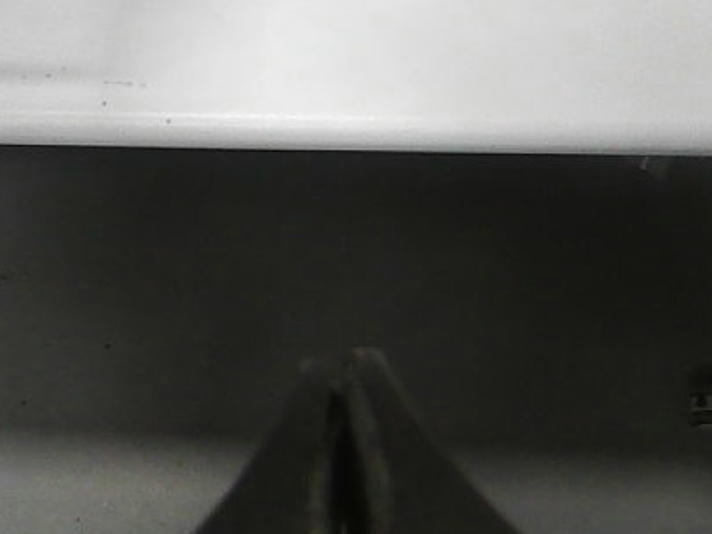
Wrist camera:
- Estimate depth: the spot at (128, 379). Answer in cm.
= 112.2
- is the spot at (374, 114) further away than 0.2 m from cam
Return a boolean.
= True
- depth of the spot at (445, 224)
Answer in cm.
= 116.2
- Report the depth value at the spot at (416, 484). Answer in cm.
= 8.1
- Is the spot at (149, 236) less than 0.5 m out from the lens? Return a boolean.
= False
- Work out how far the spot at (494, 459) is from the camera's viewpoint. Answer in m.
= 1.061
